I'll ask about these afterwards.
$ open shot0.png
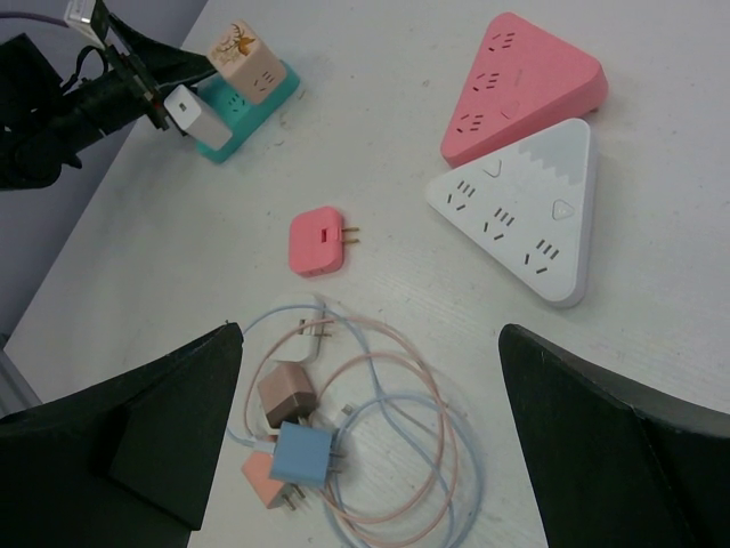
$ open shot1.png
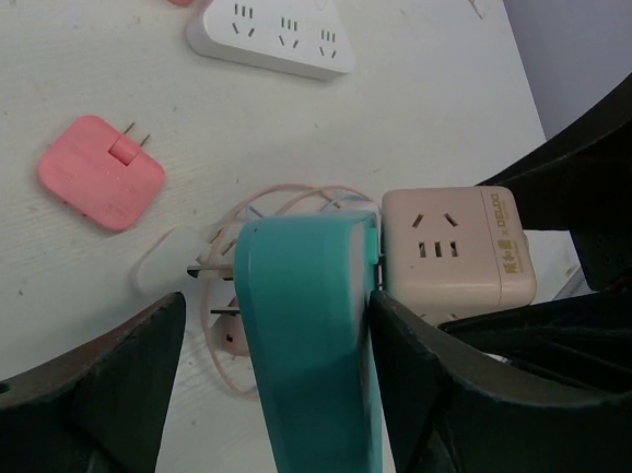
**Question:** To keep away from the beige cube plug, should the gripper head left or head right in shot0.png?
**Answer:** Right

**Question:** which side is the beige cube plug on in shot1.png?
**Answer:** Right

